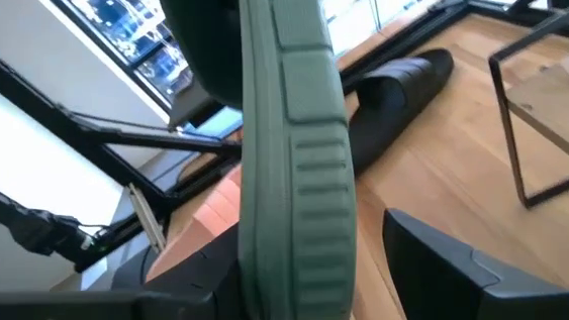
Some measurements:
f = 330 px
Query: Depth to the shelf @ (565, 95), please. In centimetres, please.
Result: 19 cm.
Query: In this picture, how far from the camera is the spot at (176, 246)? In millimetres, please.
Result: 471 mm.
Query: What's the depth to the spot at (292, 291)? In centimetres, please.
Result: 7 cm.
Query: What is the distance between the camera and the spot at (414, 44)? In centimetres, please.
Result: 61 cm.
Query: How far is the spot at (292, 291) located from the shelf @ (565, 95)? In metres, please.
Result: 0.22 m.
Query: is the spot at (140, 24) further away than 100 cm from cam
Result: Yep.
